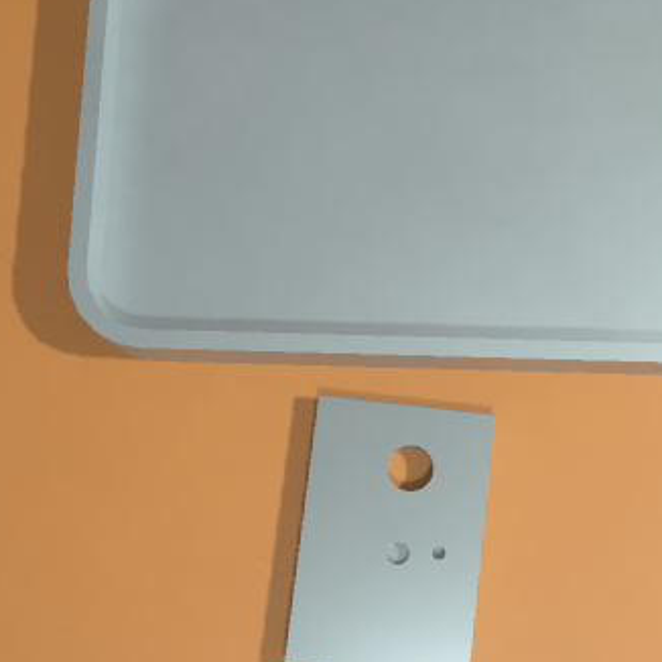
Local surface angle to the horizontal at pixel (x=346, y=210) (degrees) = 0
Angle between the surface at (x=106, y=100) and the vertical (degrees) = 6
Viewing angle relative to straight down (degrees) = 14
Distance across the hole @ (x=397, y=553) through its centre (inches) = 0.3
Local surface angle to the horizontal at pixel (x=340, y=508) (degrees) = 0
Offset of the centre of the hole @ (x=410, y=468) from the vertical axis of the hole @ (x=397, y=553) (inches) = 1.3
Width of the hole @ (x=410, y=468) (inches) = 0.7
